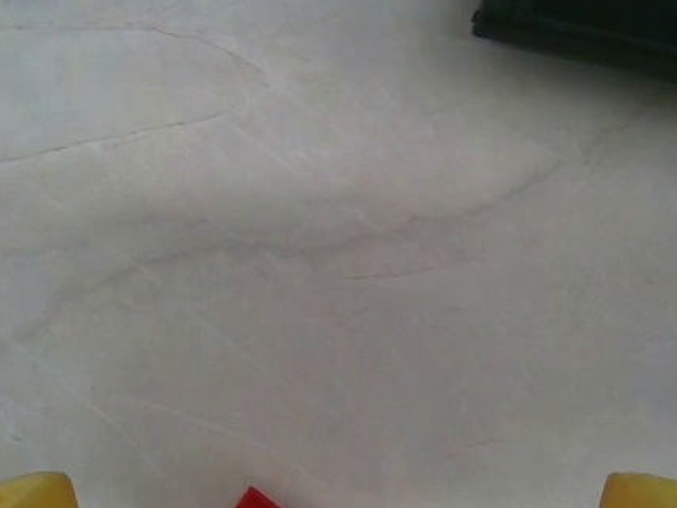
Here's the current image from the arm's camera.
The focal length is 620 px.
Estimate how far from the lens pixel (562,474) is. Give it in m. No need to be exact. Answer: around 0.18m
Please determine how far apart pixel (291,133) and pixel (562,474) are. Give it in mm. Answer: around 137mm
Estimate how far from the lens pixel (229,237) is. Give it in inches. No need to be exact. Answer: around 8in
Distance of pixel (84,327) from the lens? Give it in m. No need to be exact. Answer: around 0.18m
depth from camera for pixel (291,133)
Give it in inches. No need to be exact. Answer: around 8in
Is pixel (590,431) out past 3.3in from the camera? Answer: yes
